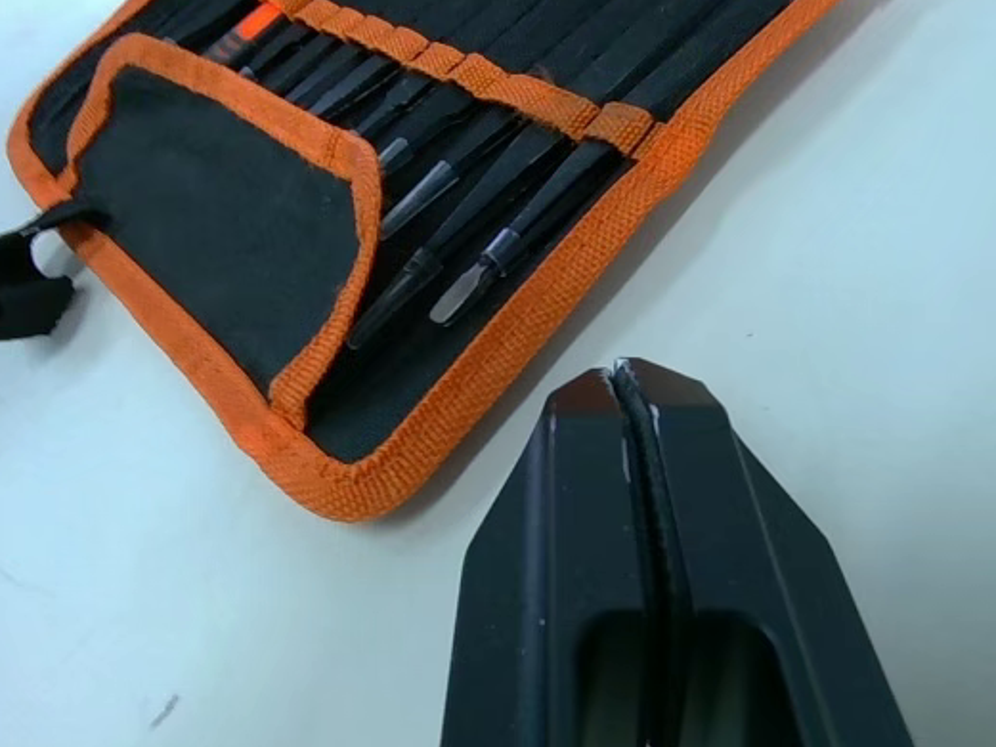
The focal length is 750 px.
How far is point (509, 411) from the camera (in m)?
0.133
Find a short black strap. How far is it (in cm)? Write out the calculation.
Position in the image: (14, 285)
Opposite edges: (16, 230), (60, 319)
Span in pixels = sqrt((60 - 16)^2 + (319 - 230)^2) = 99 px
Real span ≈ 2.4 cm
Depth = focal length * real span / span in pixels = 750 * 2.4 / 99 = 18.2 cm
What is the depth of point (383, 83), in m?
0.181
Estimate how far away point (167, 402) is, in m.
0.167
